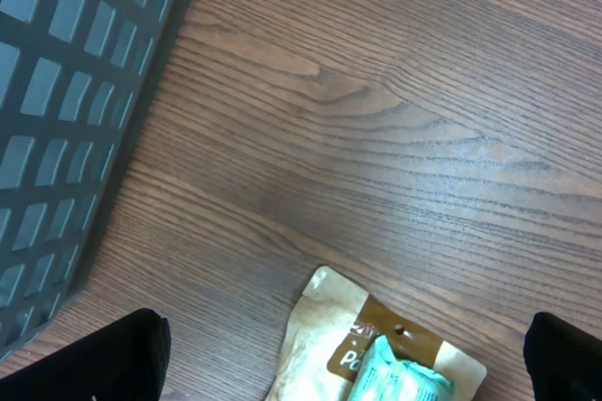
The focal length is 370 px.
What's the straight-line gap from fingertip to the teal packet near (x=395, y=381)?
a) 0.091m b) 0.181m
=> b
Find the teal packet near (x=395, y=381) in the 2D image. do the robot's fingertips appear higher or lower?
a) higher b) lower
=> a
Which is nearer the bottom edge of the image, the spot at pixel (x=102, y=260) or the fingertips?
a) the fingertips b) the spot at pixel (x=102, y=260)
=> a
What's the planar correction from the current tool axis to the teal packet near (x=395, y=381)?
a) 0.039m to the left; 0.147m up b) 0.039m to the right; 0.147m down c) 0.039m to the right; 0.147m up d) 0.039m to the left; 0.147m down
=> b
